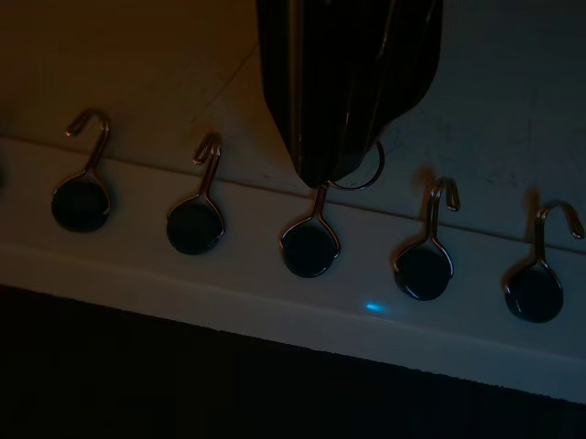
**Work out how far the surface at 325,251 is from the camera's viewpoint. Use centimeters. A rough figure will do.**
The camera is 11 cm from the surface at 325,251.

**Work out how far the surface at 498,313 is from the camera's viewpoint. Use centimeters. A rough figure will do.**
The camera is 11 cm from the surface at 498,313.

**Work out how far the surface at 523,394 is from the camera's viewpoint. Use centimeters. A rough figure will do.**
The camera is 12 cm from the surface at 523,394.

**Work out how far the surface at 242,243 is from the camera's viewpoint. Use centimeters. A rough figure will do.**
The camera is 12 cm from the surface at 242,243.

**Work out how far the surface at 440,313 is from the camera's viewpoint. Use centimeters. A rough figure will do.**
The camera is 11 cm from the surface at 440,313.

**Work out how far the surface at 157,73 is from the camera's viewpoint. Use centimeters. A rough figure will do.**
The camera is 12 cm from the surface at 157,73.

